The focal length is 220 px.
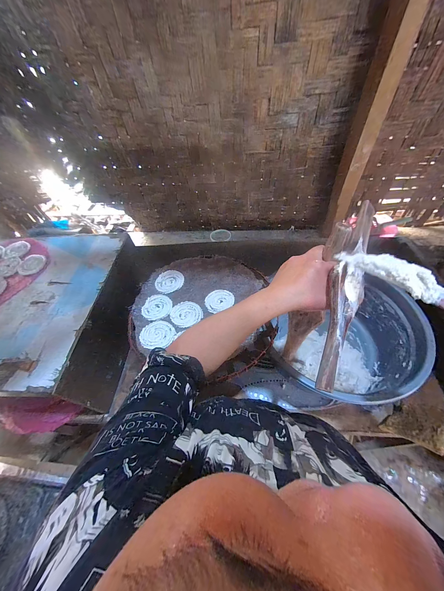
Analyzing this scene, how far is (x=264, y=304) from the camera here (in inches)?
11.64

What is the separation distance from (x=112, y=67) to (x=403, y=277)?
80.3 centimetres

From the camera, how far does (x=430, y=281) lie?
9.17 inches

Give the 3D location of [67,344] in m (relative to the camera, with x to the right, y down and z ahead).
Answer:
(-0.361, 0.114, 0.504)

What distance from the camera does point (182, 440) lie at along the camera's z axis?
22.6cm

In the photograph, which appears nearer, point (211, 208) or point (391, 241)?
point (391, 241)

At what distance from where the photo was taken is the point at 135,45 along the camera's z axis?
512 millimetres

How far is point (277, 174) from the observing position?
0.734 metres

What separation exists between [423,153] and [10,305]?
4.222 ft

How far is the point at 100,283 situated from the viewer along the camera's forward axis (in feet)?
2.005

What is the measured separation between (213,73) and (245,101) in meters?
0.098

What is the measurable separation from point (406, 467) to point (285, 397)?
98.2cm

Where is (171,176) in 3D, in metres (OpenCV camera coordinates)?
(-0.182, -0.428, 0.775)

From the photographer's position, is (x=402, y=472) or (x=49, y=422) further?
(x=402, y=472)

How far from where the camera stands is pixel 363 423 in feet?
1.832

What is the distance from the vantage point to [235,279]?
62.3 cm

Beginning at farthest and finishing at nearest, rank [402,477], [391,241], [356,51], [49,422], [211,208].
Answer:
[402,477]
[211,208]
[391,241]
[49,422]
[356,51]

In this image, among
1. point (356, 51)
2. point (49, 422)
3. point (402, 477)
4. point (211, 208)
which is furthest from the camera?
point (402, 477)

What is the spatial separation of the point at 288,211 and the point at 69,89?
30.26 inches

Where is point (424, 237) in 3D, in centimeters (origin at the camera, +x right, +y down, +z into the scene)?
(76.2, -21.8, 81.5)

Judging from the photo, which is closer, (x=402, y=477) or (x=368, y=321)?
(x=368, y=321)

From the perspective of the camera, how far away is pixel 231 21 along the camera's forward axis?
0.468 meters

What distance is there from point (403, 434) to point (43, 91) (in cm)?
131.4
